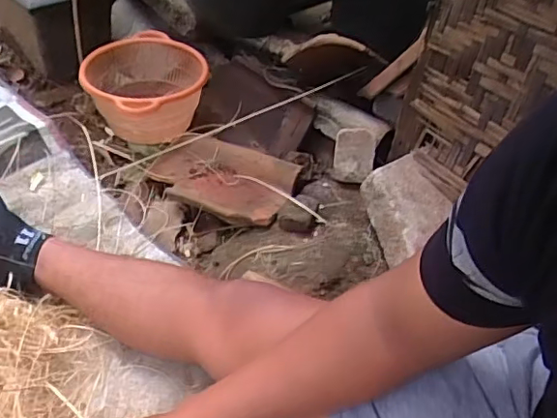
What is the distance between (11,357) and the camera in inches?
29.40

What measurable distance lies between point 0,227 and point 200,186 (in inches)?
13.42

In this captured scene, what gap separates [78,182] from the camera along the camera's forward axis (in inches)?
41.69

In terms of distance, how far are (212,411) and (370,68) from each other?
74.2 cm

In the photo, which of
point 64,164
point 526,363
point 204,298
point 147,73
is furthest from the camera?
point 147,73

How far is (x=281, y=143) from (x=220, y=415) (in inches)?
26.75

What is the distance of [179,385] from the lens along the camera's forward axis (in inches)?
30.09

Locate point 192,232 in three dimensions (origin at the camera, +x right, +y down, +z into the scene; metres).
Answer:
(-0.152, 0.042, 0.993)

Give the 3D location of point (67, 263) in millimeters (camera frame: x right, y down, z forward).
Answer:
(-311, 80, 822)

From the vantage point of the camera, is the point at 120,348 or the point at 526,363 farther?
the point at 120,348

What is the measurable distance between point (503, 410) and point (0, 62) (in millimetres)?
1246

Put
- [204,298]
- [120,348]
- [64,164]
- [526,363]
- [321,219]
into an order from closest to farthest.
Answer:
[526,363], [204,298], [120,348], [321,219], [64,164]

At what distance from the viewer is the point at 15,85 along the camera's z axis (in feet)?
4.032

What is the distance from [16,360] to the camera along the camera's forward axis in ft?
2.459

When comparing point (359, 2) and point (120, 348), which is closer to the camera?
point (120, 348)

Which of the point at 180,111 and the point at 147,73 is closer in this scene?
the point at 180,111

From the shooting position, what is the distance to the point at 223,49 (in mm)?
1235

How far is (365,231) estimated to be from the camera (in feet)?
3.191

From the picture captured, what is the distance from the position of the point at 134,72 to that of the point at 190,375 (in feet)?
2.371

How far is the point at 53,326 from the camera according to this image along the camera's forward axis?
80.9cm

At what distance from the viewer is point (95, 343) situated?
2.653ft

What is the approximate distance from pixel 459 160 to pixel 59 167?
2.451 feet

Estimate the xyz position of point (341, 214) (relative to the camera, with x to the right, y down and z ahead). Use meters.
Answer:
(0.115, 0.010, 1.017)
